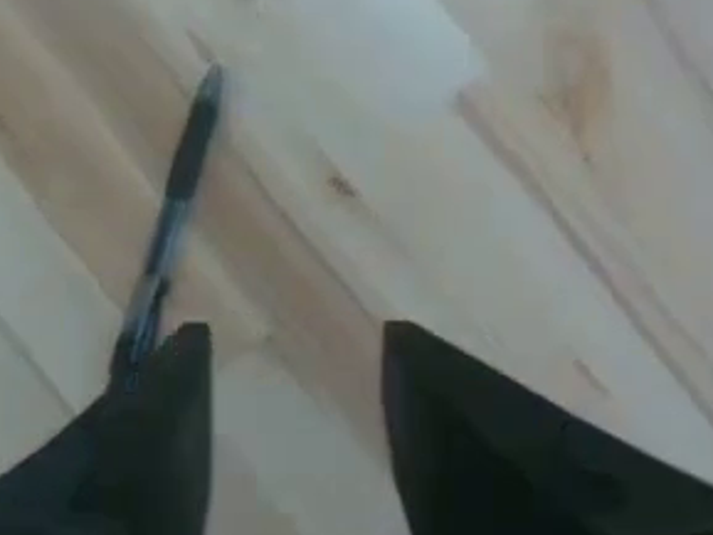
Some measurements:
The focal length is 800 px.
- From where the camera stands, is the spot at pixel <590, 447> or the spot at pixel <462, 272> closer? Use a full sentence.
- Of the spot at pixel <462, 272> and the spot at pixel <590, 447>, the one nearer the lens is the spot at pixel <590, 447>.
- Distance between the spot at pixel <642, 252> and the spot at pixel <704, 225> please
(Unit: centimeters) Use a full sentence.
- Going straight from the spot at pixel <642, 252> to the spot at pixel <704, 225> covers 2.4 cm.
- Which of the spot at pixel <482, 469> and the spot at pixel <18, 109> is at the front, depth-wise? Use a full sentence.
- Of the spot at pixel <482, 469> and the spot at pixel <18, 109>, the camera is closer to the spot at pixel <482, 469>.
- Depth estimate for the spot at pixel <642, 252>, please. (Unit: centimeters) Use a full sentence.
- From the viewpoint of this photo, the spot at pixel <642, 252> is 32.3 cm away.
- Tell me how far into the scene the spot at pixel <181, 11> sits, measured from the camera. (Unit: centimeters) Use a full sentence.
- From the viewpoint of this photo, the spot at pixel <181, 11> is 30.5 cm away.
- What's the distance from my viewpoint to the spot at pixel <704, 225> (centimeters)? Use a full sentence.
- The spot at pixel <704, 225> has a depth from the camera of 32.3 cm.
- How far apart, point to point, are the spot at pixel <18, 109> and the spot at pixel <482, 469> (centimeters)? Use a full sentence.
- The estimated distance from the spot at pixel <482, 469> to the spot at pixel <18, 109> is 28.6 cm.
